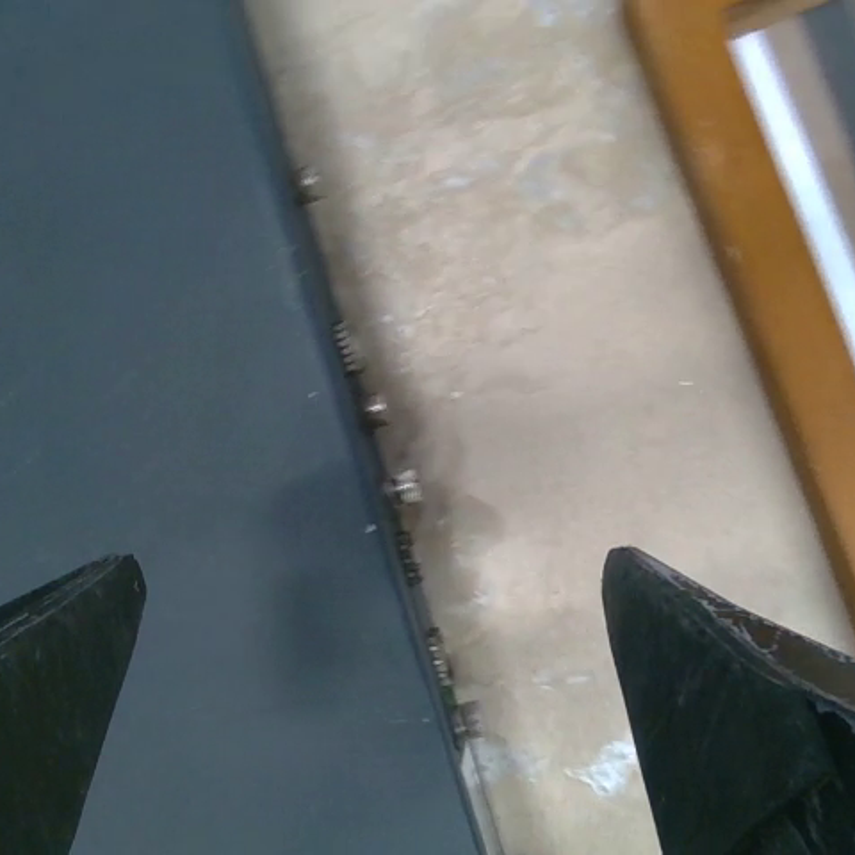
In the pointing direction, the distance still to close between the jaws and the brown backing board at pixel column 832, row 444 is 5 cm.
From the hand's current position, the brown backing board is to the right.
